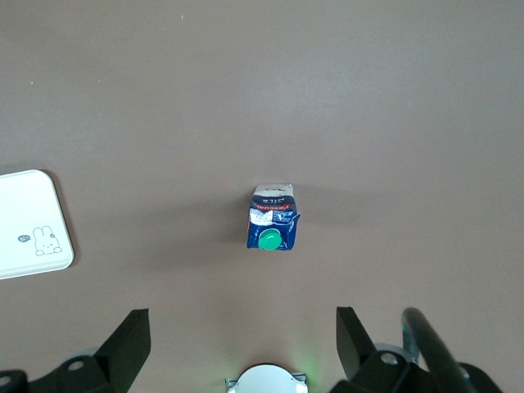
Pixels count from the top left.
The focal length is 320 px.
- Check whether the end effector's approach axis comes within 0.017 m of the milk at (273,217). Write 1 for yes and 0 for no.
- 0
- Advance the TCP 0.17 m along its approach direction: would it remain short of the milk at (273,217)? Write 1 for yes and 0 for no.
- 1
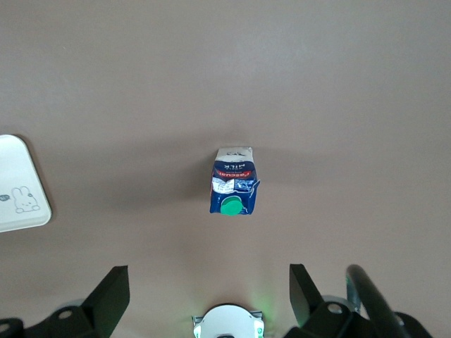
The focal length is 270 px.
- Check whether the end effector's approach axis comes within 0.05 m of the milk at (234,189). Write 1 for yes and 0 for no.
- 1
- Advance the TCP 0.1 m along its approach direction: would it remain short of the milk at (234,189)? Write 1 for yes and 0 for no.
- 1
